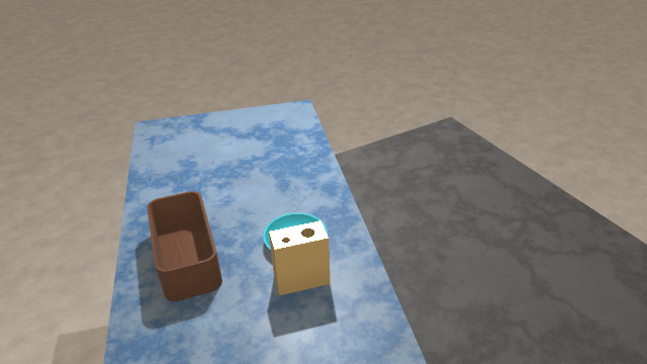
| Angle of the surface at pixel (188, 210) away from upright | 0 deg |
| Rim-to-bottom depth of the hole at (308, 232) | 1.2 cm |
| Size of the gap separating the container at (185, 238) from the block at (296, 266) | 6.6 cm |
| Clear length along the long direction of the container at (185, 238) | 14.0 cm |
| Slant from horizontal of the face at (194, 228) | 0 deg |
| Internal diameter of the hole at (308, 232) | 1.7 cm |
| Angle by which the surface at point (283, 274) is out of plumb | 0 deg |
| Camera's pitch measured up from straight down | 54 deg |
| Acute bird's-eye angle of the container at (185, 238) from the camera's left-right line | 70 deg |
